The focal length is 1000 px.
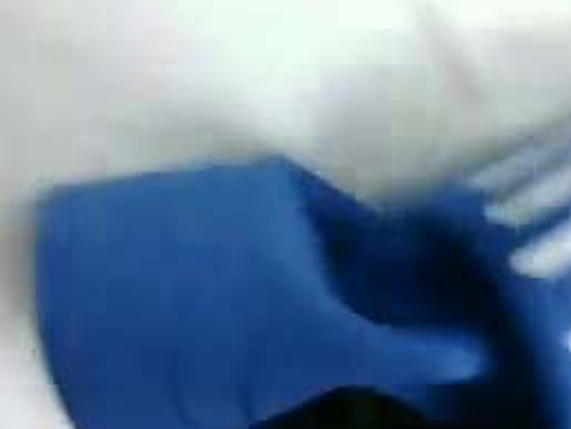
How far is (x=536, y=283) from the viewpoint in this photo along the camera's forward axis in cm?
10.9

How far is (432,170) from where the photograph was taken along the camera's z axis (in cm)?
12.4

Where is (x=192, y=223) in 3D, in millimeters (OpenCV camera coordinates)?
(-10, 1, 115)

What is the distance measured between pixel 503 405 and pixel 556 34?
45mm

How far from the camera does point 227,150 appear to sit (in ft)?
0.410

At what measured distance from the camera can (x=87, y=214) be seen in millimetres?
117

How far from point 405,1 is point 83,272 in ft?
0.157

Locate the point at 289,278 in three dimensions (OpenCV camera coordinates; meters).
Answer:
(0.000, 0.007, 0.114)

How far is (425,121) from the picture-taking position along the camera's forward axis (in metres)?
0.121

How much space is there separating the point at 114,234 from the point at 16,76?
0.073ft

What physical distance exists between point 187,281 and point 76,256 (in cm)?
1.3

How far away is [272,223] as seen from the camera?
0.113 metres

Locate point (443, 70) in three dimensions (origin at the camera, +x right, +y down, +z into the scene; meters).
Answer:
(0.019, -0.017, 0.118)

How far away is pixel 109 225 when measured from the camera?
0.117 metres

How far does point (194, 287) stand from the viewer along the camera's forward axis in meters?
0.117

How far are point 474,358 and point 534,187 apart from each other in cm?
2.2

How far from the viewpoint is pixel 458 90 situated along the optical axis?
119 millimetres

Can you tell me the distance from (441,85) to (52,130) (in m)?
0.047
